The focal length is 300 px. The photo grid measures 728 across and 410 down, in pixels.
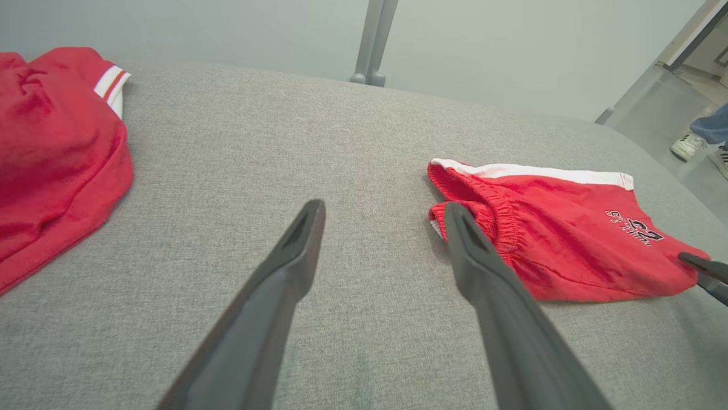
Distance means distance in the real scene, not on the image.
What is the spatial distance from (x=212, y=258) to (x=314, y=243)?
0.15m

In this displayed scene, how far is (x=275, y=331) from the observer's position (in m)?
0.07

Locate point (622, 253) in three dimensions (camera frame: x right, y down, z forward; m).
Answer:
(0.236, 0.044, 0.256)

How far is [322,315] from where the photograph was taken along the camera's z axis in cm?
19.8

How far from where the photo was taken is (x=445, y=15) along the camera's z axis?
0.64 meters

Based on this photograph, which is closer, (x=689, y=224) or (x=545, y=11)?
(x=689, y=224)

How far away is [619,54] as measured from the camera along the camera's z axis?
2.697 feet

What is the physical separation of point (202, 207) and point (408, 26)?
2.044 ft

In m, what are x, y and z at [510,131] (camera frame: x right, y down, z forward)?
(0.214, -0.108, 0.423)

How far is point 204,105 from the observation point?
0.976 ft

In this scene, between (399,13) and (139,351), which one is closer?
(139,351)

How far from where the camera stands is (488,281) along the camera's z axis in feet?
0.24

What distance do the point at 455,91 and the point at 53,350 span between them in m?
0.87

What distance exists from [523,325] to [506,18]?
828 mm

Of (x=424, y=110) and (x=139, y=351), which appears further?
(x=424, y=110)

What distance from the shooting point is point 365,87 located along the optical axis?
1.391 ft

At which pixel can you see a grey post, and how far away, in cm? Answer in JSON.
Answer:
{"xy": [370, 33], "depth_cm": 63.0}

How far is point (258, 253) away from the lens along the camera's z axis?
21.3cm
